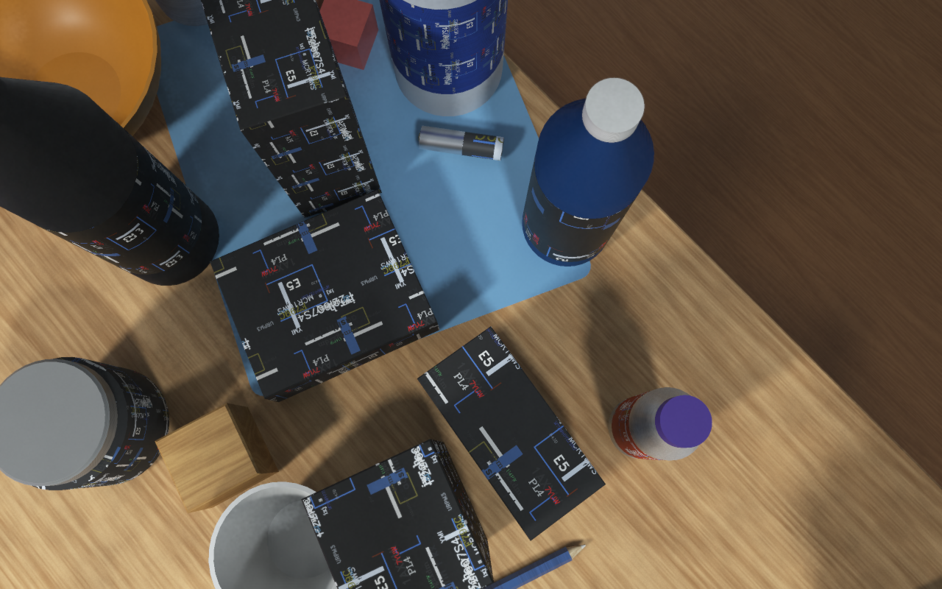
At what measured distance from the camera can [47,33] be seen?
628mm

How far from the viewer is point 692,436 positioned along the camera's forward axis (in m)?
0.447

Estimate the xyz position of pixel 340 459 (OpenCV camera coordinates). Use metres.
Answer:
(-0.096, 0.122, 0.573)

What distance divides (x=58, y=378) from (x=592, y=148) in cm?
35.7

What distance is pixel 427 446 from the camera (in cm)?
39.0

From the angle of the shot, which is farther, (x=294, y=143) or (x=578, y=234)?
(x=578, y=234)

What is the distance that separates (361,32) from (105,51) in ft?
0.703

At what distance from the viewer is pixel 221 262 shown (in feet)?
1.832

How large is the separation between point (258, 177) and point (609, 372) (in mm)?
312

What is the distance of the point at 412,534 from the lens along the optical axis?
0.382 m

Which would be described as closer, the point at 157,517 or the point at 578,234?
the point at 578,234

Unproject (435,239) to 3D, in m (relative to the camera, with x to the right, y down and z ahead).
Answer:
(-0.028, -0.043, 0.605)

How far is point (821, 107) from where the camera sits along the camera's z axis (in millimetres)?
1318

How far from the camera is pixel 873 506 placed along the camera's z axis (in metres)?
0.565

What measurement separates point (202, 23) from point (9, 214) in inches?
8.47

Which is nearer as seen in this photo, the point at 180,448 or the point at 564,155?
the point at 564,155

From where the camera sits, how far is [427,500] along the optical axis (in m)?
0.385
